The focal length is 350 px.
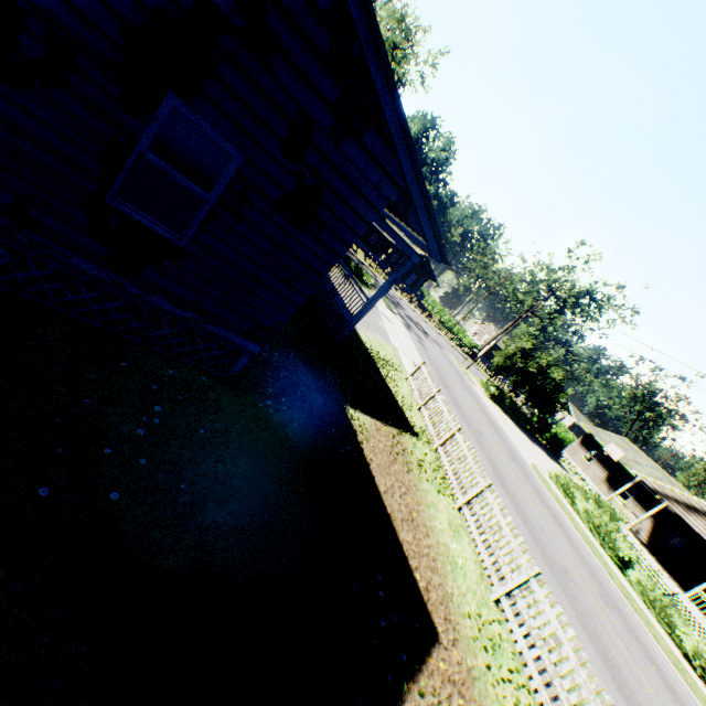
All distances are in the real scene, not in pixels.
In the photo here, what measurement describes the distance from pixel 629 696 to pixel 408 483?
8118mm

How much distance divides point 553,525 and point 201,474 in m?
17.7

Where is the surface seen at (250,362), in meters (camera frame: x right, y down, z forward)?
(-2.33, 0.21, 8.06)

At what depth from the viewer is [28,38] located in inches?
139

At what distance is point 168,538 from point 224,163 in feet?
43.7

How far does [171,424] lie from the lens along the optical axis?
5086mm

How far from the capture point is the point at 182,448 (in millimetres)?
5031

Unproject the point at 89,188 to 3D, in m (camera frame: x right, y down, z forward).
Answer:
(-3.29, -2.06, 4.42)

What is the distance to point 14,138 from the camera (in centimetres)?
394

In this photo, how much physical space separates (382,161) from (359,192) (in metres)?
0.55

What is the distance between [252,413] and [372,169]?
4.72m

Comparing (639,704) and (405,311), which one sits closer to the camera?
(639,704)

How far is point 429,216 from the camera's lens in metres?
5.45

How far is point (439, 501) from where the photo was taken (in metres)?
9.78

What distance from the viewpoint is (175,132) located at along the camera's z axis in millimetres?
12250

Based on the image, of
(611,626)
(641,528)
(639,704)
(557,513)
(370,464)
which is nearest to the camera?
(370,464)

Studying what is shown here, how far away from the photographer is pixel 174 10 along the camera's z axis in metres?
3.73

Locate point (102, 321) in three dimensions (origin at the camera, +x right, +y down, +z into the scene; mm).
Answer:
(-3952, -495, 5559)

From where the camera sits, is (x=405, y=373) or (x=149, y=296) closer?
(x=149, y=296)

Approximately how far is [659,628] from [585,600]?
8.40 m

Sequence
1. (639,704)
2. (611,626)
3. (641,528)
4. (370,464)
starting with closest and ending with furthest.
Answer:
(370,464)
(639,704)
(611,626)
(641,528)

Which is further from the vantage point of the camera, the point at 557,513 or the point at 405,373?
the point at 557,513

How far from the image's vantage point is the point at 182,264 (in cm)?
532
